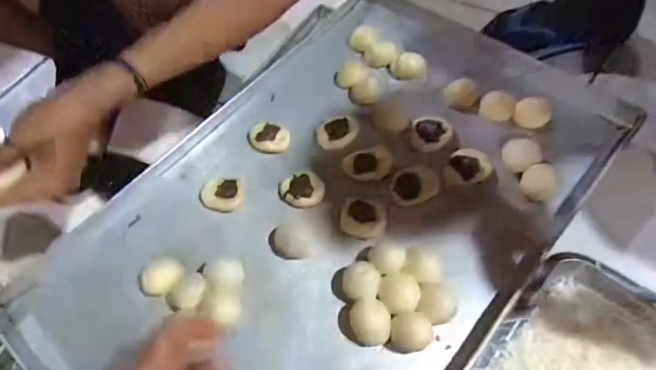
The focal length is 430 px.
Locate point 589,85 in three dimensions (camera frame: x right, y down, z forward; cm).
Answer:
(39.0, -14.7, 69.4)

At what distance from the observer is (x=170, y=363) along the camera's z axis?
283 millimetres

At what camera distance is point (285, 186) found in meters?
0.548

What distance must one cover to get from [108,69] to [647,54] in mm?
801

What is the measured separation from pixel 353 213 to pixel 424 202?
0.290 ft

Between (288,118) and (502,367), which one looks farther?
(288,118)

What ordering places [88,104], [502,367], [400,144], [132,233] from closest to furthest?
[88,104] < [502,367] < [132,233] < [400,144]

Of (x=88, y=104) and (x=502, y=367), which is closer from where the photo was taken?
(x=88, y=104)

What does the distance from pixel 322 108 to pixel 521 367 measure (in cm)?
42.5

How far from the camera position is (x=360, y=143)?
1.895 ft

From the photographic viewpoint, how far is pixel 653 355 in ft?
1.568

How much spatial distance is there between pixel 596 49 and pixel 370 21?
13.18 inches

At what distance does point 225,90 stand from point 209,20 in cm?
27.8

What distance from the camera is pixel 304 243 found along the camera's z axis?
1.684 feet

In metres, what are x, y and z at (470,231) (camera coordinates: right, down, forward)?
(0.171, 0.057, 0.531)

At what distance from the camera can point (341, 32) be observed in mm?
709

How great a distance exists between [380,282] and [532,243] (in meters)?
0.181

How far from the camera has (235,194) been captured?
545 millimetres

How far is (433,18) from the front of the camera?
2.376 feet

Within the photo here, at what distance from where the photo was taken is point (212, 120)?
0.590m

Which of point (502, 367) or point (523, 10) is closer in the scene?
point (502, 367)

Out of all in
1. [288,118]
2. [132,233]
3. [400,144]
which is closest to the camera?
[132,233]

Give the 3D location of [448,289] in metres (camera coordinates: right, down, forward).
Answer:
(0.130, 0.115, 0.472)
